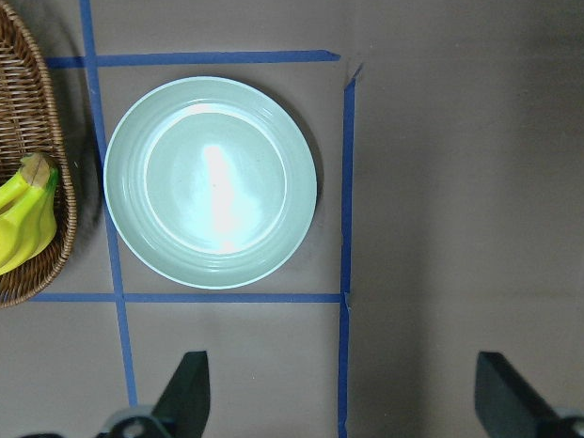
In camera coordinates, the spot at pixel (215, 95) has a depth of 39.5 cm.
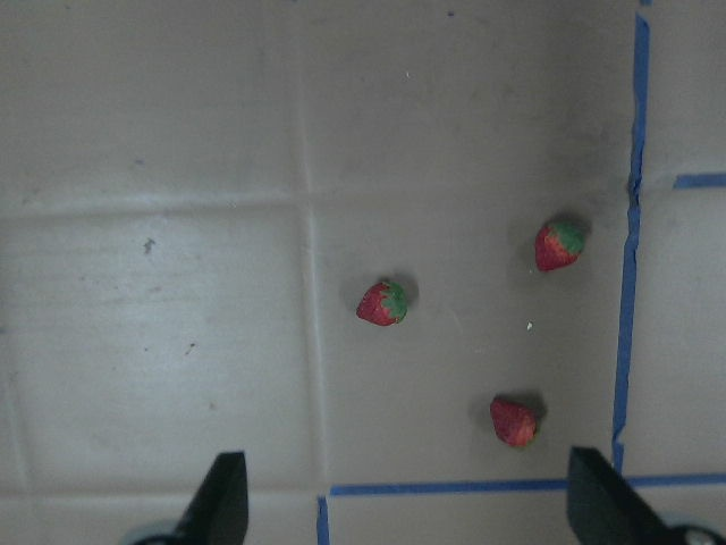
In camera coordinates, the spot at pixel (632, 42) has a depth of 35.1 cm.
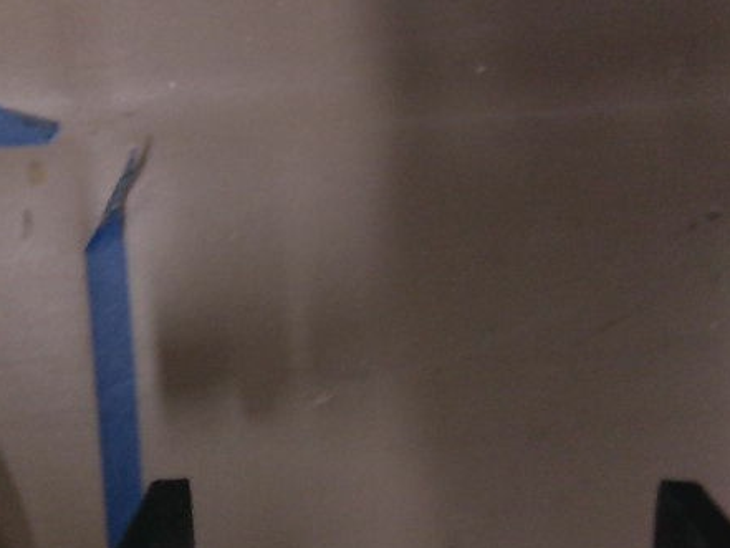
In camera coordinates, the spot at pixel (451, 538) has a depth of 20.7 cm.
